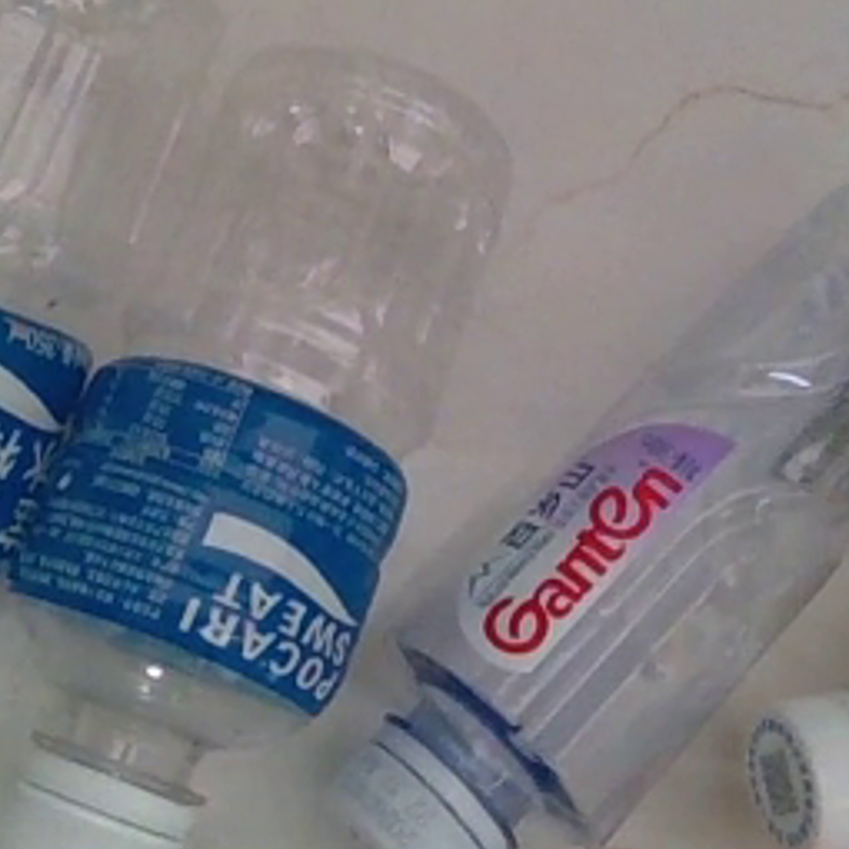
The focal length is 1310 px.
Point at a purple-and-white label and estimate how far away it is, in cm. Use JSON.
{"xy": [620, 494], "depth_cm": 24.5}
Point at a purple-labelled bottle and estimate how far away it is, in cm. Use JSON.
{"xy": [590, 637], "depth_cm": 23.2}
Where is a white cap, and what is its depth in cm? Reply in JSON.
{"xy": [88, 837], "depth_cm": 21.2}
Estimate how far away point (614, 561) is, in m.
0.238
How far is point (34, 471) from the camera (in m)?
0.233
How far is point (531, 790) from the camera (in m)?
0.233
